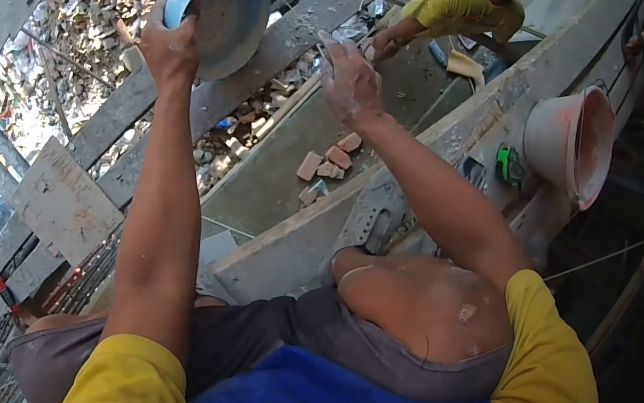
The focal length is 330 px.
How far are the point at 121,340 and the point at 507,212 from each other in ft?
2.56

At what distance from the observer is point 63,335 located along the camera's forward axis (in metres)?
0.22

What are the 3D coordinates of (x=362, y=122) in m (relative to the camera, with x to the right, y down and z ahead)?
(0.057, -0.105, 0.434)

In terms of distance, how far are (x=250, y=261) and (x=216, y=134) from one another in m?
1.93

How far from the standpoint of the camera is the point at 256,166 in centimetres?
238.5

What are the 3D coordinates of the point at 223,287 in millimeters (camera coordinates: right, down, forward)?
(-181, 167, 595)

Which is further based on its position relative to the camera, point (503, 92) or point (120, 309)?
point (503, 92)

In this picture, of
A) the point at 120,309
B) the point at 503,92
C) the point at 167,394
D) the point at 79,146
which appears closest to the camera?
the point at 167,394

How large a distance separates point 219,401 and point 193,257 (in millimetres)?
153

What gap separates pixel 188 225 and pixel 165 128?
0.11 meters

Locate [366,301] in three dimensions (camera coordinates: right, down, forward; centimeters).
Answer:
(4.3, 8.9, 28.5)

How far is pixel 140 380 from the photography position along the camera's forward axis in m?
0.19

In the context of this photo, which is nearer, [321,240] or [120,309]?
[120,309]

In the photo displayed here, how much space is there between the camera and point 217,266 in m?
0.61

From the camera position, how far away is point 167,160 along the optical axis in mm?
310

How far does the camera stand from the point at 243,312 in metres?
0.43

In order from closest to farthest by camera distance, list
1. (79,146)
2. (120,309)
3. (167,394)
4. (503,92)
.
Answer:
(167,394), (120,309), (79,146), (503,92)

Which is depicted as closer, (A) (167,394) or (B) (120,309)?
(A) (167,394)

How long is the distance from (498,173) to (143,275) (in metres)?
0.64

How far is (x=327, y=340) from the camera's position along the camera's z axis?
297mm

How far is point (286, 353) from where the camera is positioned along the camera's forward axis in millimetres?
320

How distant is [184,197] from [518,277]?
1.065 feet

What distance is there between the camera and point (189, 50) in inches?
12.62
